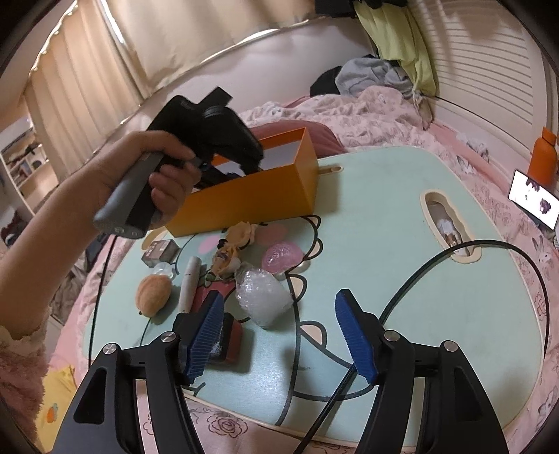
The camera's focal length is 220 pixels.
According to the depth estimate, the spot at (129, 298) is 26.5 cm from the camera.
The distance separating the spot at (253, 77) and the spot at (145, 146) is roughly 130.5 cm.
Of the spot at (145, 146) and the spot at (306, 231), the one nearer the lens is the spot at (145, 146).
